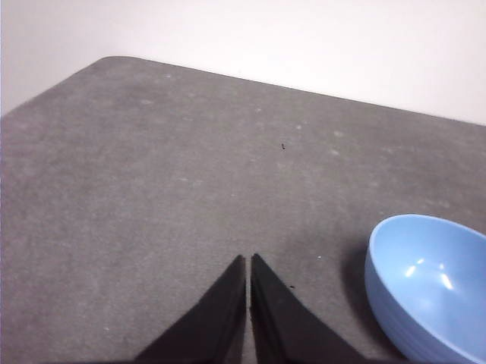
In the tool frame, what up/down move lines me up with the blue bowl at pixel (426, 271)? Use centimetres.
down: 10.2 cm
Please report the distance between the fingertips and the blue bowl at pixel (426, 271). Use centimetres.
23.0 cm
